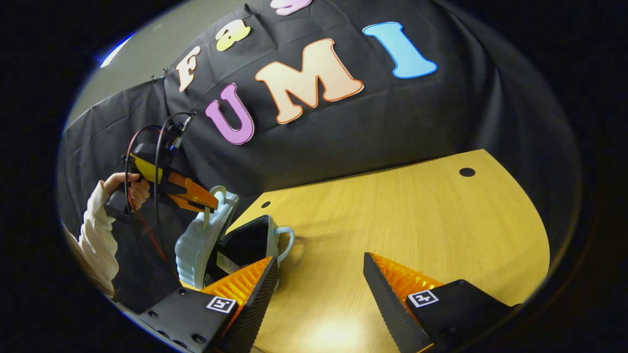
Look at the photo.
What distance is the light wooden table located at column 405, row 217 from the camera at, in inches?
16.7
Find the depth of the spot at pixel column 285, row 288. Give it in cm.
36.1
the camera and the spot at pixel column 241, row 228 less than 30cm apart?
No.
